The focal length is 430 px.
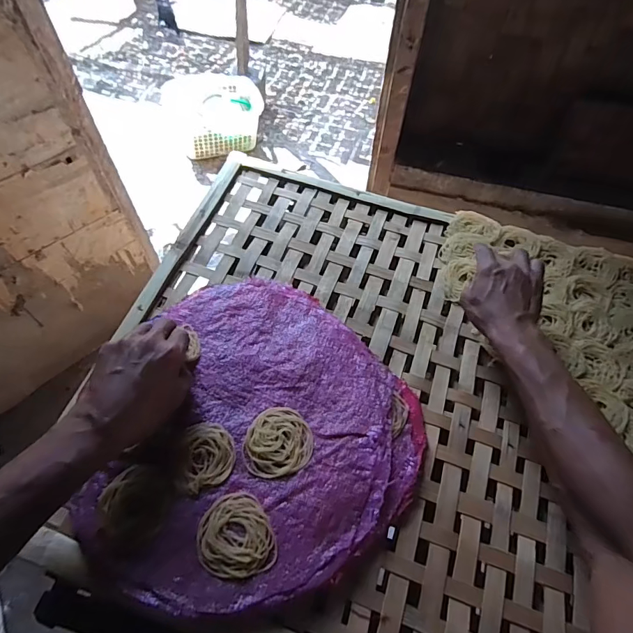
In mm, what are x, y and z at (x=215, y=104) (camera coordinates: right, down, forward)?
(-472, -981, 2030)

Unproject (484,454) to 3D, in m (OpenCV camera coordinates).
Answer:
(0.193, 0.158, 0.482)

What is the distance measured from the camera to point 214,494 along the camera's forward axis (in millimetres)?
418

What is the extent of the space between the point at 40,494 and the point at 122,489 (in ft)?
0.30

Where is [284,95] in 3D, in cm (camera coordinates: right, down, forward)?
(-17.6, -121.8, 241.7)

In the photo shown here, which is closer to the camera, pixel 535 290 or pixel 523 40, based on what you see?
pixel 535 290

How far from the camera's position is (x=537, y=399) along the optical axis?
15.94 inches

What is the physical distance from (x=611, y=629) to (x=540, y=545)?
0.17 meters

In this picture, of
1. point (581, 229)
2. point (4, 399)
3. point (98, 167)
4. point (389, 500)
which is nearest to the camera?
point (389, 500)

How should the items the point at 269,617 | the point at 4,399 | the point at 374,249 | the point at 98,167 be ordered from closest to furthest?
the point at 269,617 < the point at 374,249 < the point at 98,167 < the point at 4,399

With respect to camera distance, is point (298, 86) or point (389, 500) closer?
point (389, 500)

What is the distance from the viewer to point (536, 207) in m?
0.93

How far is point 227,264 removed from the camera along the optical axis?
60.9 centimetres

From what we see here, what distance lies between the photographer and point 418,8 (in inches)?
27.43

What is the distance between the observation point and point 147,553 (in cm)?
38.6

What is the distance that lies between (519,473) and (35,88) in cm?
111.5

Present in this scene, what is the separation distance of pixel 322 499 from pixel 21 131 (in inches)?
39.14

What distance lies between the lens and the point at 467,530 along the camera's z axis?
0.43 meters

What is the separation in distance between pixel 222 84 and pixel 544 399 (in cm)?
214.0

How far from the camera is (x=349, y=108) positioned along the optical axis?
7.802ft

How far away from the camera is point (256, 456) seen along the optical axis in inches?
17.26

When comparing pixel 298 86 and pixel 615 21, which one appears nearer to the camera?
pixel 615 21

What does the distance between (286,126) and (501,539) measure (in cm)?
219.7
